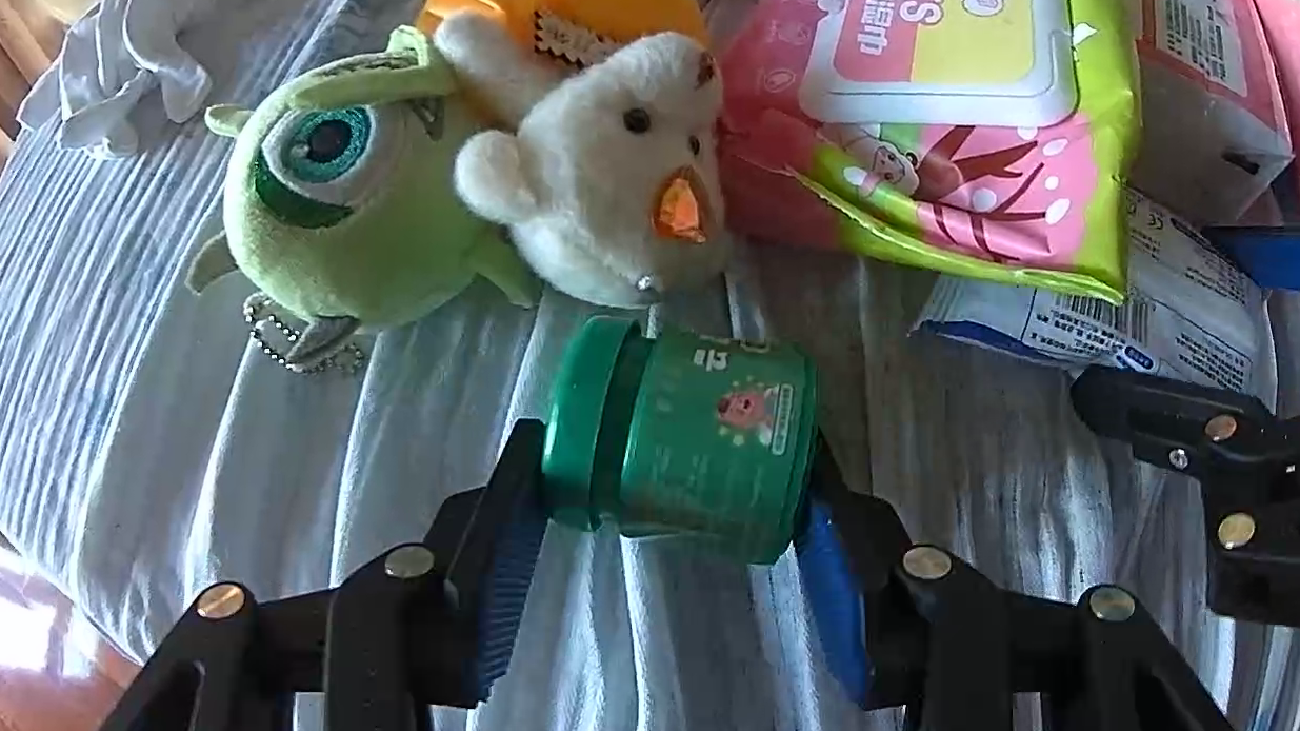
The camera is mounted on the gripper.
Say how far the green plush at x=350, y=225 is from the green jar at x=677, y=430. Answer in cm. My estimate is 7.6 cm.
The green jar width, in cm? Around 4.3 cm, I'd say.
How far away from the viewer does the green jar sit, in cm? I'd estimate 10.2 cm.
